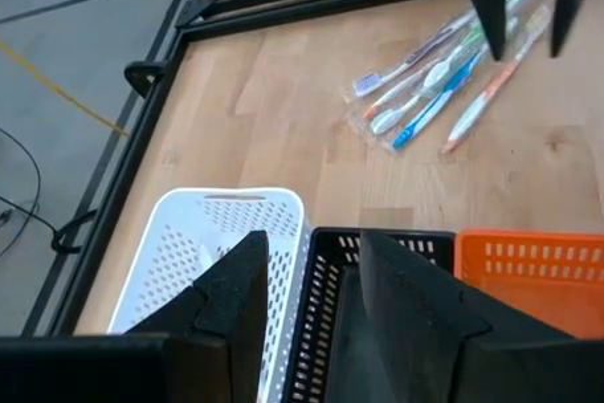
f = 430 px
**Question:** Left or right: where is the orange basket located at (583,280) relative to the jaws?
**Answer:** right

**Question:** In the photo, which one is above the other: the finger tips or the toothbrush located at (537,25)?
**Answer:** the toothbrush located at (537,25)

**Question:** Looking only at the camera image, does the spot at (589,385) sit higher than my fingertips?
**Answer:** no

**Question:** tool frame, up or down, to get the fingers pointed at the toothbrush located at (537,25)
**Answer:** up

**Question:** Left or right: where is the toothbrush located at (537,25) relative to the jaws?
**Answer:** right

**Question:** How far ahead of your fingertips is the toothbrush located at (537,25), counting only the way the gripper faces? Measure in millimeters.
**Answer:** 356

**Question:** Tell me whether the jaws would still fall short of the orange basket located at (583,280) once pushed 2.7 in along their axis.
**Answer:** yes

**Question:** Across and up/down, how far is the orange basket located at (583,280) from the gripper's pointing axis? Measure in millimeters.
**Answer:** right by 209 and down by 119

